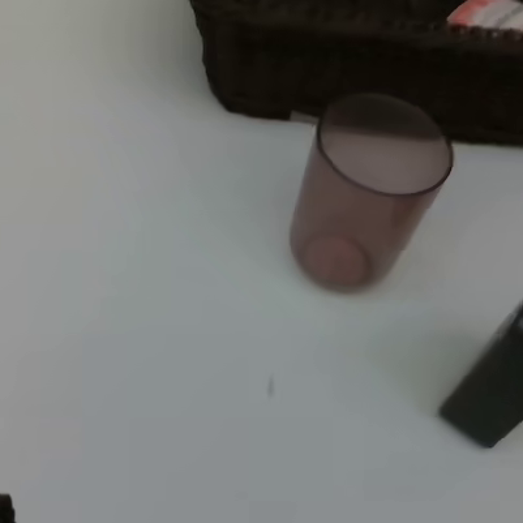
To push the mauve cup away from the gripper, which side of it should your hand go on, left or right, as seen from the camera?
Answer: left
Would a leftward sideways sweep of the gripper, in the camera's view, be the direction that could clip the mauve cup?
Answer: no
